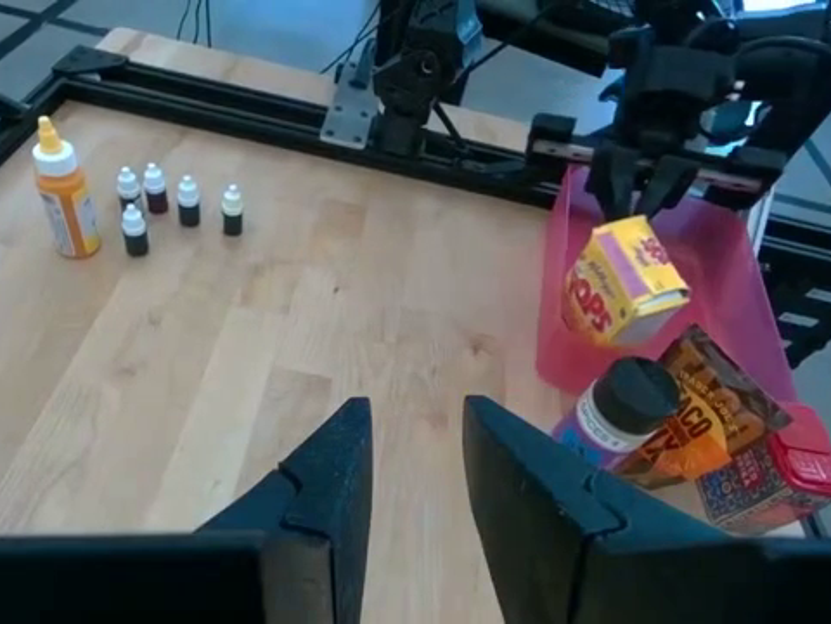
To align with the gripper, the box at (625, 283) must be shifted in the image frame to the left.
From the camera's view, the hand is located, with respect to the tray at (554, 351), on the left.
